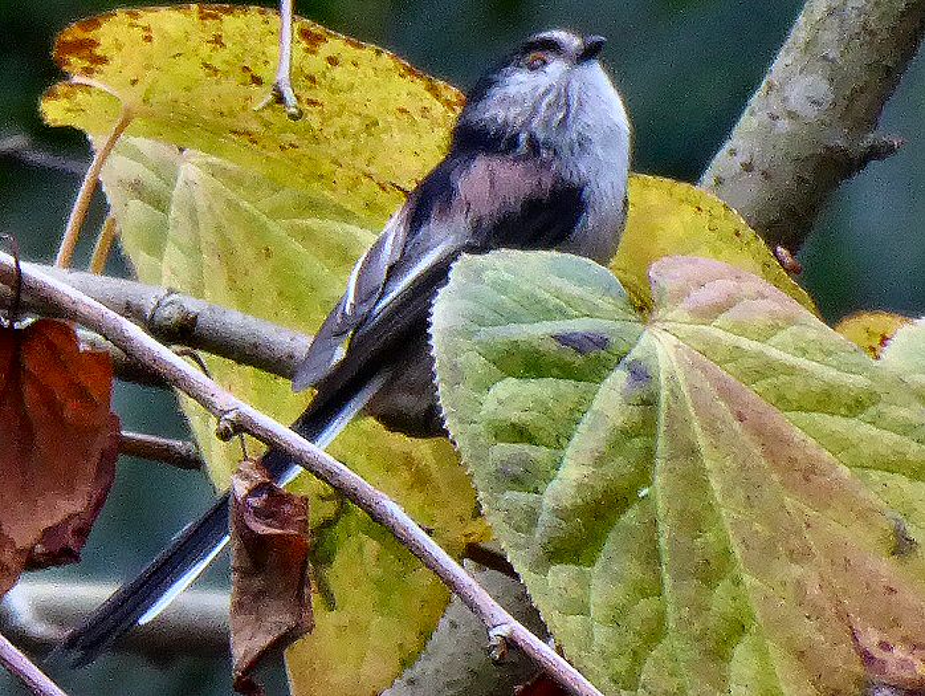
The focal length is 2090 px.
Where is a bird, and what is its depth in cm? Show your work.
Position in the image: (384, 305)
Opposite edges: (77, 666), (607, 72)
Size in the image = √((607 − 77)² + (666 − 72)²) = 796 px
True size ≈ 15.7 cm
Depth = focal length × true size / size in the image = 2090 × 15.7 / 796 = 41.2 cm
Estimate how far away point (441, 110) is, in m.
0.404
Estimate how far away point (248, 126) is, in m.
0.397
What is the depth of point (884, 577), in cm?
30.3
